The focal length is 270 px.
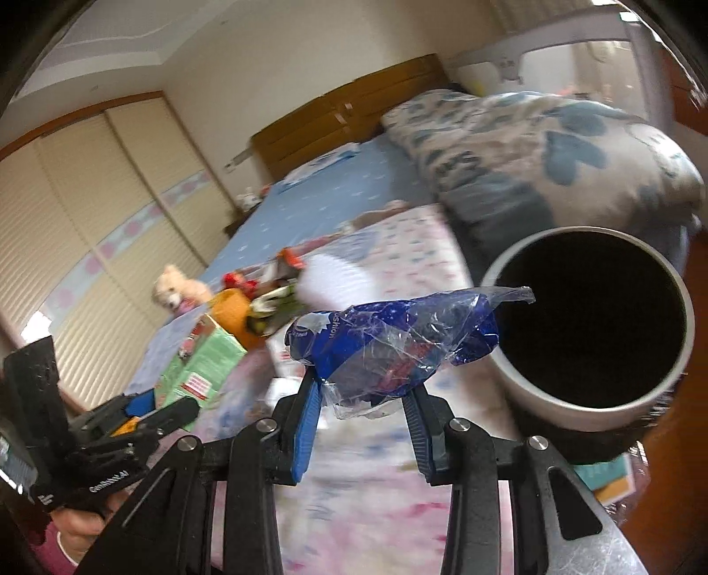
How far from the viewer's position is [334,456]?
185 mm

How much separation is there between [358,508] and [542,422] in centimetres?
13.7

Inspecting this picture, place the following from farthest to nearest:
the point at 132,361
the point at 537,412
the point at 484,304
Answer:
the point at 132,361 → the point at 537,412 → the point at 484,304

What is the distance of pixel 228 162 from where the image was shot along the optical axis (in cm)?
217.1

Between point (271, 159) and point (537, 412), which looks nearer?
point (537, 412)

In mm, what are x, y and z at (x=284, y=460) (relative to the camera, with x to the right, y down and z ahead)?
(-21, 44, 66)

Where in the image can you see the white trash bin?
(589, 407)

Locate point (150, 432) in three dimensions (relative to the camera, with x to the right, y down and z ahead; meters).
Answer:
(-0.131, 0.081, 0.118)

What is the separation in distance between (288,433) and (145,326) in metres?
1.854

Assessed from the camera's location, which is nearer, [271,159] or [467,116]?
[467,116]

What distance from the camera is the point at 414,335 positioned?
0.335 ft

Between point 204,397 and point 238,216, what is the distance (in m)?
2.818

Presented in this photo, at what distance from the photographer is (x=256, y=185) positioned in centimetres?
232.6

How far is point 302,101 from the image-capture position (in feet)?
5.939

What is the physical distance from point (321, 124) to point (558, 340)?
2.340m

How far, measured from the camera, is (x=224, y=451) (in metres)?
0.066

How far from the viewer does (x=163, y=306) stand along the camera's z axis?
0.647 m

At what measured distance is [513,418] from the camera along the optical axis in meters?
0.151
